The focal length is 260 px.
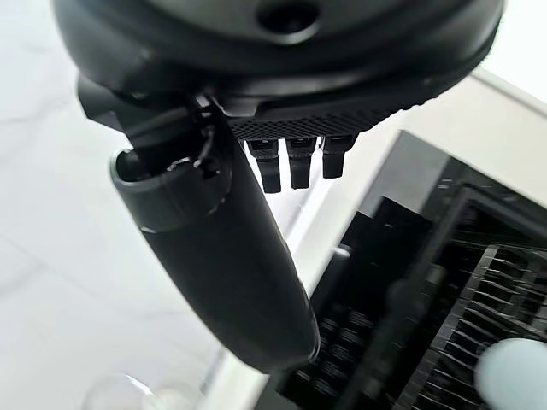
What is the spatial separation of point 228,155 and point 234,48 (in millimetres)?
24

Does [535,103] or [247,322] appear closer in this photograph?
[247,322]

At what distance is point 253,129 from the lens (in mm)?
77

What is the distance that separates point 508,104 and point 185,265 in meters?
0.43

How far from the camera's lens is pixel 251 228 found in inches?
2.73

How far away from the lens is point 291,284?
8.5 centimetres

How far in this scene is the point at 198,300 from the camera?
0.247 ft

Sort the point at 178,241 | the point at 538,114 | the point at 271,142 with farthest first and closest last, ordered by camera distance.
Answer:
1. the point at 538,114
2. the point at 271,142
3. the point at 178,241

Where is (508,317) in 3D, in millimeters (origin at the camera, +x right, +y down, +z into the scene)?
(297, 130, 318)

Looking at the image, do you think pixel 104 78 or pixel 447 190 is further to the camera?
pixel 447 190

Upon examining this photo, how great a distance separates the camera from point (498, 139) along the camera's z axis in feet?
1.03

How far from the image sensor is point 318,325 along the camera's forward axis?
13.12 inches

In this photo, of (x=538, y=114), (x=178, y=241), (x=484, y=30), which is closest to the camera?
(x=484, y=30)

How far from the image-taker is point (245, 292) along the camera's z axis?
0.252 ft

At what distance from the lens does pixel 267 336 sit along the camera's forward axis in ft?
0.28

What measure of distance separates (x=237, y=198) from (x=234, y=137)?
0.02 metres

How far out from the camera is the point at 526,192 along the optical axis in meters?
0.31

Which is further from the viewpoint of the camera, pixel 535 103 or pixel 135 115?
pixel 535 103

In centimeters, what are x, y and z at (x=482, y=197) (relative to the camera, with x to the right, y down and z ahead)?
(25.9, -1.9, 31.5)

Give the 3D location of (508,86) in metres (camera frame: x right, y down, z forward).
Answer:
(0.293, -0.157, 0.314)

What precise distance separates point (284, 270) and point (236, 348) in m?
0.03

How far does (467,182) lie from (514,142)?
0.07 meters
